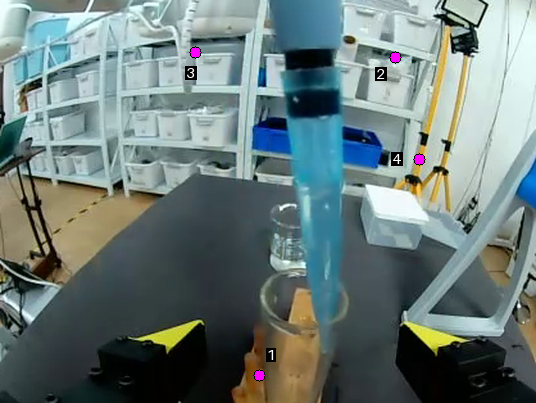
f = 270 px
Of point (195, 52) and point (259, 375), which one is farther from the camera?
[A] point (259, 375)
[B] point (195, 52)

B

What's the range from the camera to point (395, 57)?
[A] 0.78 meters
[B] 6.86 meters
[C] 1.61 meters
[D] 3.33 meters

C

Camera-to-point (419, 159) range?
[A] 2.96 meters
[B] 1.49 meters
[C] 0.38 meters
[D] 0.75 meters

B

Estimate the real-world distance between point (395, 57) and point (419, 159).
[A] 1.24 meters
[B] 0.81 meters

B

